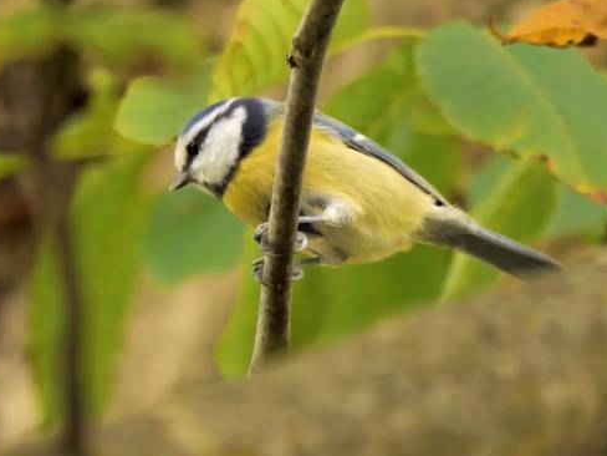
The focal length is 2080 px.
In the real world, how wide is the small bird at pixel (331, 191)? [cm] About 4.3 cm.
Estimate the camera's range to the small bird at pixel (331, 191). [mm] 585 mm or so.
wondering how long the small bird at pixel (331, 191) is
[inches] 4.3 in end to end.
